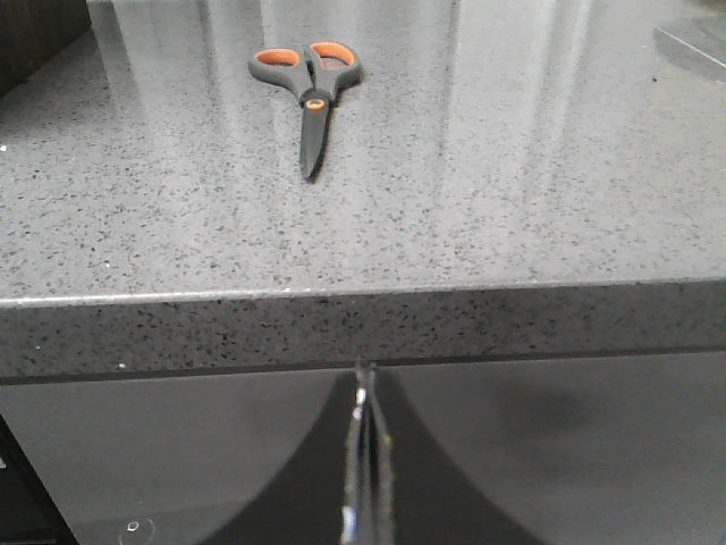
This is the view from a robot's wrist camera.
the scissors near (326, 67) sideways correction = Left 2.5 centimetres.
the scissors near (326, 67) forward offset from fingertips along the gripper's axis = 32.7 centimetres.
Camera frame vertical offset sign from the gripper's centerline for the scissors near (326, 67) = Up.
